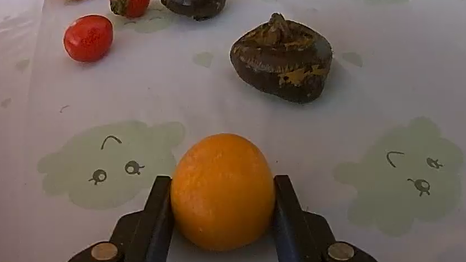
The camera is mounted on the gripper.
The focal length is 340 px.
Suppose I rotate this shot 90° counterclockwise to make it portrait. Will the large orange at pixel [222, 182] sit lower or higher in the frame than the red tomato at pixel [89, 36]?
higher
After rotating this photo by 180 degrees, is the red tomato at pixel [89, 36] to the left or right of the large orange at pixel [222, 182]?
right
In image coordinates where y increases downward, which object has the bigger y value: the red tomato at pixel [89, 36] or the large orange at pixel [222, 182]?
the large orange
